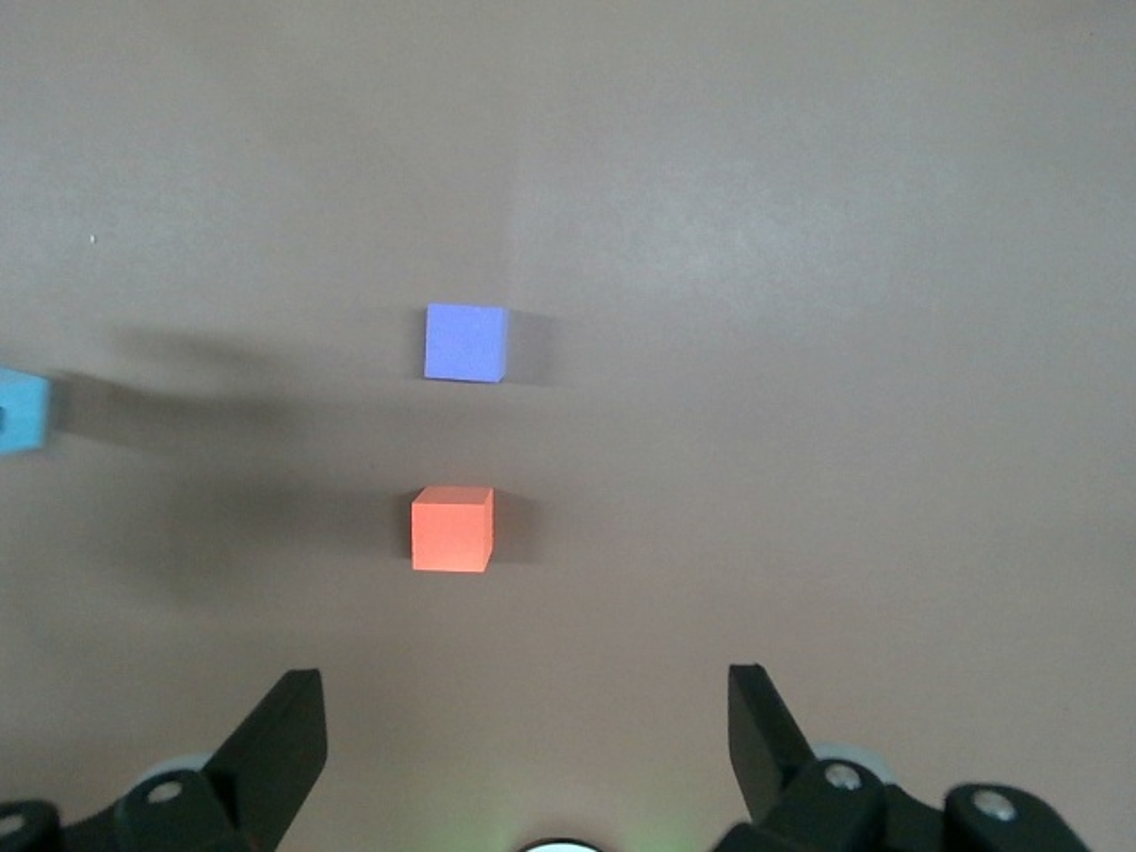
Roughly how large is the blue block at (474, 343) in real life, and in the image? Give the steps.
Physical size ≈ 6.4 cm
Opposite edges: (427, 341), (507, 345)
Size in pixels = √((507 − 427)² + (345 − 341)²) = 80 px
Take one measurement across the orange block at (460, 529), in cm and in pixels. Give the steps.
Physical size ≈ 6.7 cm
Opposite edges: (412, 529), (492, 529)
Size in pixels = 492 − 412 = 80 px
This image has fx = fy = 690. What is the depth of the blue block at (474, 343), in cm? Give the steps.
Distance = focal length × physical size / size in pixels = 690 × 6.4 / 80 = 55.2 cm
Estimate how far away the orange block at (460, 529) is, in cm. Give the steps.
Distance = focal length × physical size / size in pixels = 690 × 6.7 / 80 = 57.8 cm
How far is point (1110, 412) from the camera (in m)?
0.611
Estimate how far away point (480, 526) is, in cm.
58.0
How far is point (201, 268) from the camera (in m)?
0.607
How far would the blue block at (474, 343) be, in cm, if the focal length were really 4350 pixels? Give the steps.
Distance = focal length × physical size / size in pixels = 4350 × 6.4 / 80 = 348.0 cm
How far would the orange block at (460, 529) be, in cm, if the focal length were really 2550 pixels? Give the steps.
Distance = focal length × physical size / size in pixels = 2550 × 6.7 / 80 = 213.6 cm
